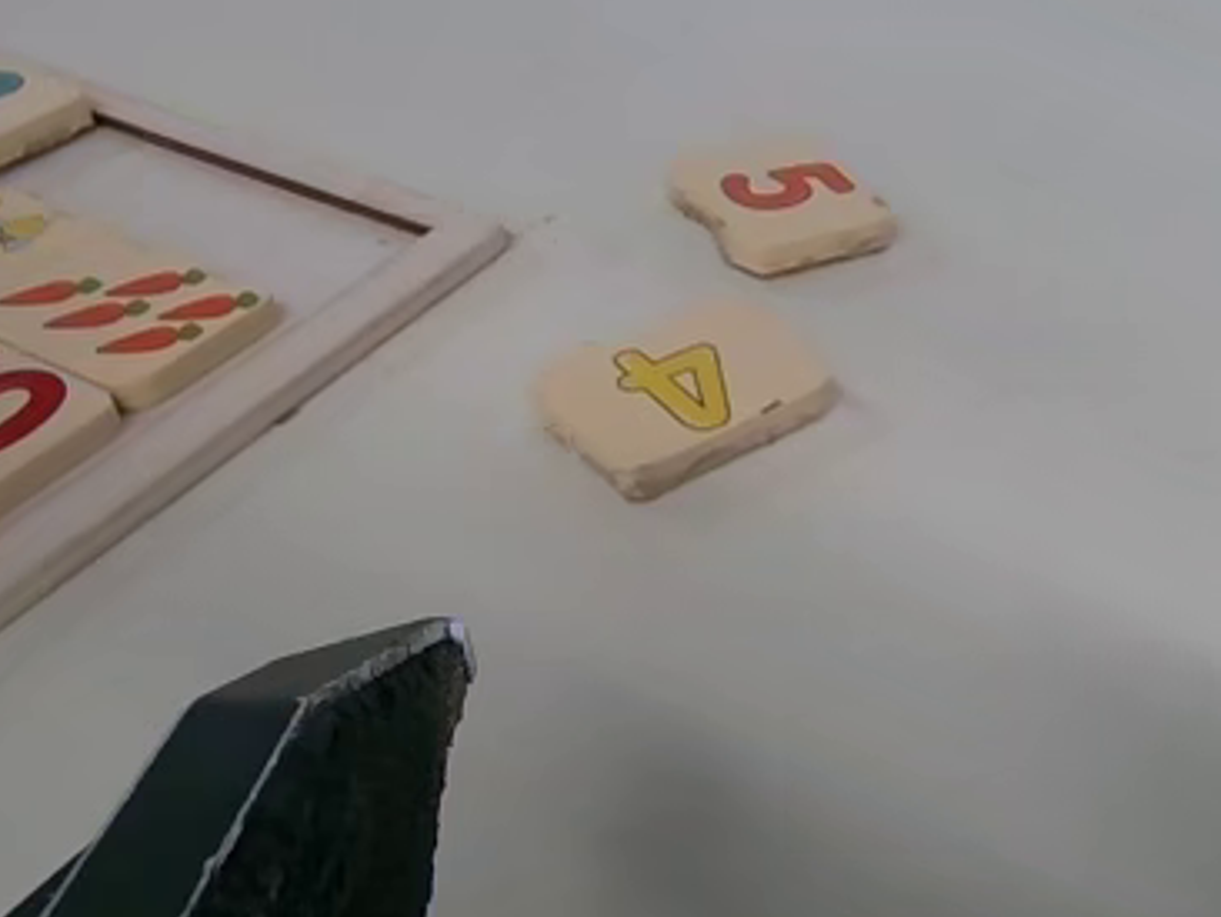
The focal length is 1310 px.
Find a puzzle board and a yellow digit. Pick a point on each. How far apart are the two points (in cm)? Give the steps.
Puzzle board: at (351, 251), depth ≈ 20.6 cm
Yellow digit: at (698, 401), depth ≈ 17.7 cm
Offset in the image plane ≈ 6.3 cm
Depth offset = 20.6 - 17.7 = 2.9 cm
Distance = √(offset in the image plane² + depth offset²) = √(6.3² + 2.9²) = 6.9 cm
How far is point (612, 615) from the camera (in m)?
0.153
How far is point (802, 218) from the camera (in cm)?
21.1
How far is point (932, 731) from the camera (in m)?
0.141
